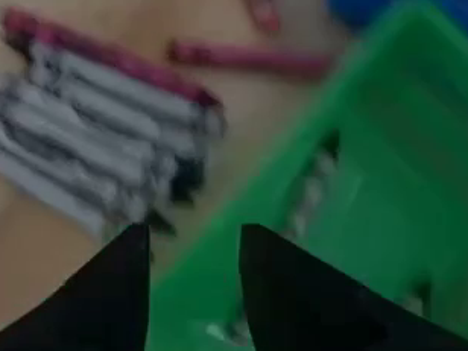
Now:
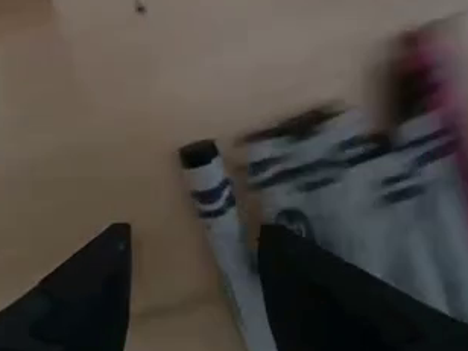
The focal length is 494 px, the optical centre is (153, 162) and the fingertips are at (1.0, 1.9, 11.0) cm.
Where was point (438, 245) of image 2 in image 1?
[95, 86]
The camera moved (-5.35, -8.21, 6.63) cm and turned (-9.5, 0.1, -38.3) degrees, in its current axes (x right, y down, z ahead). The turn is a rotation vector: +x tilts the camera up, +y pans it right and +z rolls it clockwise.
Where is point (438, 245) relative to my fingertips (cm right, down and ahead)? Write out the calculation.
Same point in image 1: (95, 86)
Lens distortion: small
With the camera's turn undone = (95, 86) rotated by (9.5, -0.1, 38.3) degrees = (181, -16)
Shift in y = -16 - 245 = -261 px
Pixels from centre = -16 - 162 = -178 px
Depth = (focal length * move down - pixels from centre * move ahead) / shift = (494 * (-8.21) - (-178) * 6.63) / (-261) = (-4055.74 - (-1180.14)) / (-261) = -2875.6 / (-261) = 11.0 cm
Right of the camera = (x - centre x) * depth / focal length = (438 - 153) * 11.0 / 494 = 6.3 cm
Down from the camera = (y - centre y) * depth / focal length = (245 - 162) * 11.0 / 494 = 1.8 cm
From the fingertips = (right, down, depth) - fingertips = (6.3, 1.8, 11.0) - (1.0, 1.9, 11.0) = (5.3, -0.1, 0.0) cm
Would the fingertips close on that exact spot? no
